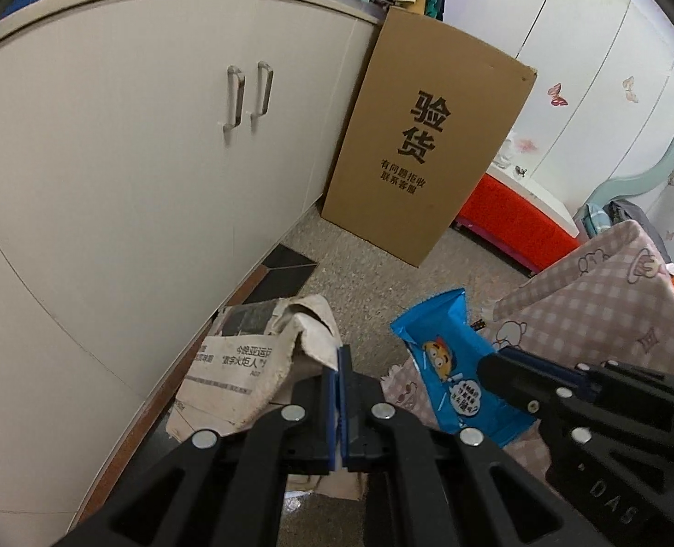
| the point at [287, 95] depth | 46 centimeters |
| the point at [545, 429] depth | 7 centimeters |
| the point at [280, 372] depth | 11 centimeters |
